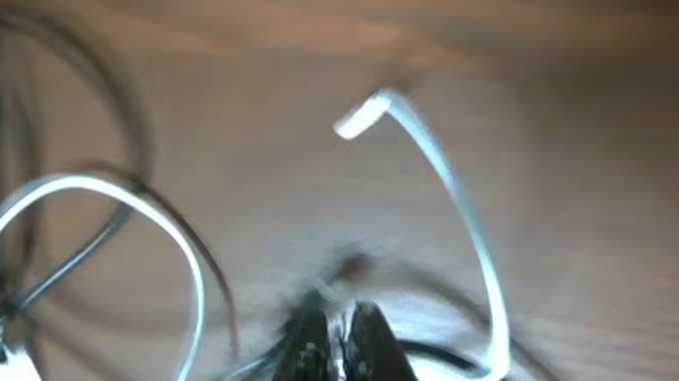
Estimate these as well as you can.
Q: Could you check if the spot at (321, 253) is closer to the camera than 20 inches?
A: yes
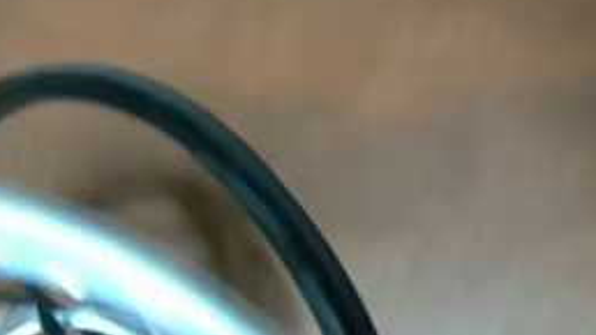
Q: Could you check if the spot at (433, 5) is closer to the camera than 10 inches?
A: yes
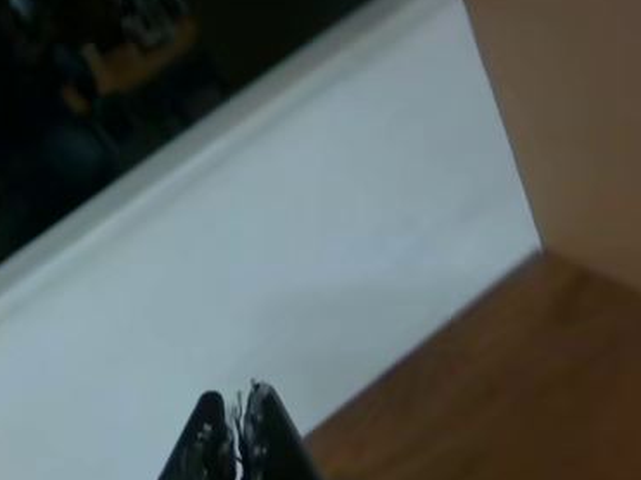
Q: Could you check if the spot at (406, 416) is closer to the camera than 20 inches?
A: no
